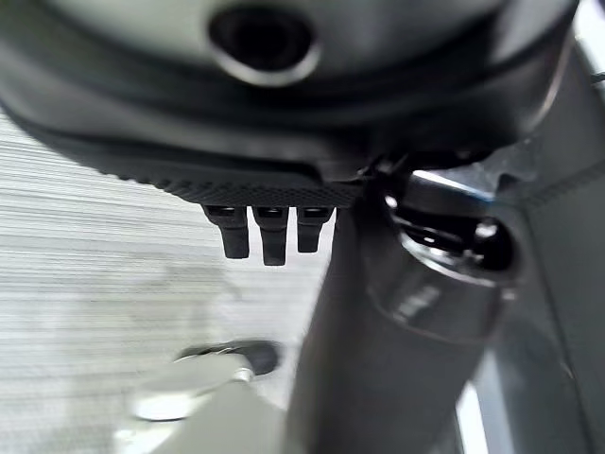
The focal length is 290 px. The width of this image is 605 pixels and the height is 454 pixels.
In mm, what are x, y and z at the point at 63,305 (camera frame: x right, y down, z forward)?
(-470, 125, 532)

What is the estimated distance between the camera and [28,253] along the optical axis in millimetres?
533

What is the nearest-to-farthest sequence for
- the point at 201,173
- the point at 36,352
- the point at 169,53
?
the point at 169,53 → the point at 201,173 → the point at 36,352

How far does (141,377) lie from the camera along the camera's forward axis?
1.767 feet

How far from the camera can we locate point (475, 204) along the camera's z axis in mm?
64

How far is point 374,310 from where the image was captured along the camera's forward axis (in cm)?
6.5

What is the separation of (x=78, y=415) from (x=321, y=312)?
65.5cm

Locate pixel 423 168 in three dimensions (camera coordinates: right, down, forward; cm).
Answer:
(2.4, -1.5, 6.3)

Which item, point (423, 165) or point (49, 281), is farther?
point (49, 281)

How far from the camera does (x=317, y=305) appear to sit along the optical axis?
86mm

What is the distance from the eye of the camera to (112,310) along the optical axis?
552 mm

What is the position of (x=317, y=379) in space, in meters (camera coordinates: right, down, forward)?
(0.000, 0.041, 0.083)

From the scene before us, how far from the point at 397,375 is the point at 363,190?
0.144 feet

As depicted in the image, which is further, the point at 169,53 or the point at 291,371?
the point at 291,371

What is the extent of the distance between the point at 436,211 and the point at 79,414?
693 millimetres

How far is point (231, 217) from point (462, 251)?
96 millimetres

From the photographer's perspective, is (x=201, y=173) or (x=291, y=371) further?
(x=291, y=371)

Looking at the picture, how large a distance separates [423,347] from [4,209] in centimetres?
78.2

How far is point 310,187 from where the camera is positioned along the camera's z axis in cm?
7.0

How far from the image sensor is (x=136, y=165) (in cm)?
6.1

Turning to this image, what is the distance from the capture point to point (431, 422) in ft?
0.214

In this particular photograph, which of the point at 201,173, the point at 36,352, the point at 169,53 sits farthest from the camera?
the point at 36,352
